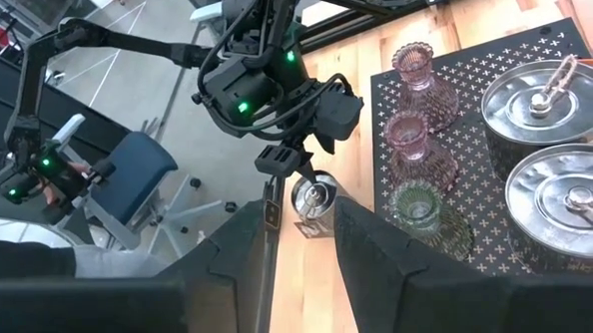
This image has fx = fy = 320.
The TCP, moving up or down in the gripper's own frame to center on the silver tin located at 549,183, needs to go 3.7 cm down.
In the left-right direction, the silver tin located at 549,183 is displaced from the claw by 17.7 cm right.
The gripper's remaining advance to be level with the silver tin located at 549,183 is 9.9 cm.
